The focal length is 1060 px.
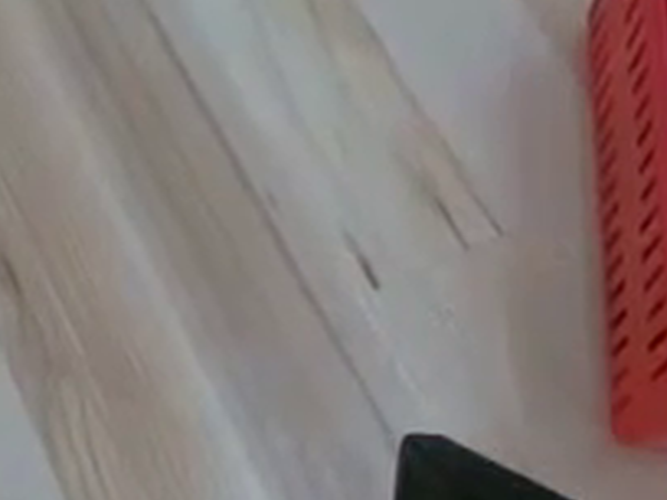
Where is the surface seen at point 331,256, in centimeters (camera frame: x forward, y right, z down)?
(28.0, -0.2, 0.2)

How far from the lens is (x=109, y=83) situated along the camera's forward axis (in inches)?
11.34

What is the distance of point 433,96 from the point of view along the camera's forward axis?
0.31m

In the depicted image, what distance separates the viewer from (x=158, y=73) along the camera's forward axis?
29.2 cm

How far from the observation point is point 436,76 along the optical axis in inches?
12.19

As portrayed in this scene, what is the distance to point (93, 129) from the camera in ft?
0.92

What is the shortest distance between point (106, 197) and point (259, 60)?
2.39 inches

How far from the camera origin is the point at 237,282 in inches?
10.69

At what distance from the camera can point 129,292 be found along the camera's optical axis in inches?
10.40

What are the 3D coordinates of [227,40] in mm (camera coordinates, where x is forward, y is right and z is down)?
(301, -31, -58)

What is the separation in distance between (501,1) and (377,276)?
0.315ft

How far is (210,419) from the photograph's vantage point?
0.26 meters

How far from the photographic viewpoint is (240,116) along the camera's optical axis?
0.29m

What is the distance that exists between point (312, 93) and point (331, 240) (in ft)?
0.14

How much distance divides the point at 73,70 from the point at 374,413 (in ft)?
0.40

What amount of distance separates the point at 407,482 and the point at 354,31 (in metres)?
0.22

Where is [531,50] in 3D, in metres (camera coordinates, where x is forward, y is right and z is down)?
(0.319, 0.052, -0.055)

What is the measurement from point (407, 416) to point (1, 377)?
99mm
